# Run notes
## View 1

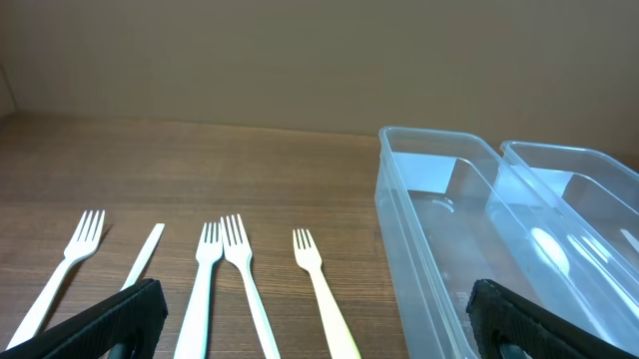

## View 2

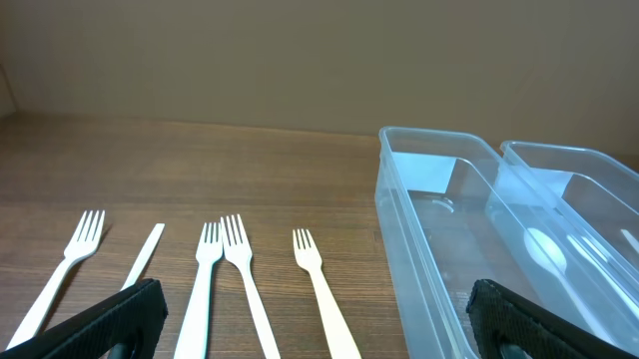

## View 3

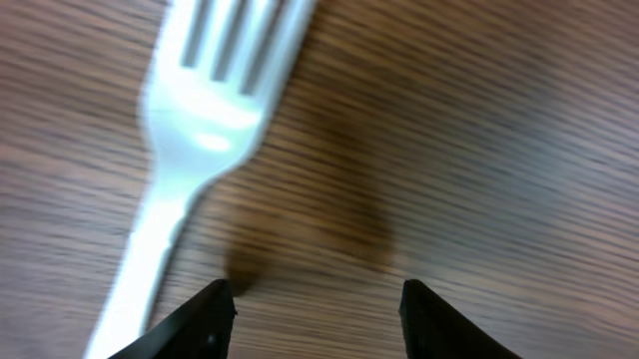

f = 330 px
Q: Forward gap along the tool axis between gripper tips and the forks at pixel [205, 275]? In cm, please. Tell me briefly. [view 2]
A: The forks at pixel [205, 275] are 16.6 centimeters ahead.
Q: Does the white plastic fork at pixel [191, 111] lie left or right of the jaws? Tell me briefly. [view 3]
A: Left, judging by the image.
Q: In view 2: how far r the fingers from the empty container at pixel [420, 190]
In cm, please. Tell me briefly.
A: roughly 38.4 centimeters
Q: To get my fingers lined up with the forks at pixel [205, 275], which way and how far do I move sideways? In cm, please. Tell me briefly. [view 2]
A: Something like 10.9 centimeters to the left.
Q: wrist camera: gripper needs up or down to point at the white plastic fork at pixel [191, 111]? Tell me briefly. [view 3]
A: Up, in the image.
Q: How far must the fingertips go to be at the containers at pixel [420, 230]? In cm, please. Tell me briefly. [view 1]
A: It's 15.9 centimeters.
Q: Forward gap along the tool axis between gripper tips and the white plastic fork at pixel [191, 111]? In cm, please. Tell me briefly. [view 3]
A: The white plastic fork at pixel [191, 111]: 0.7 centimeters.
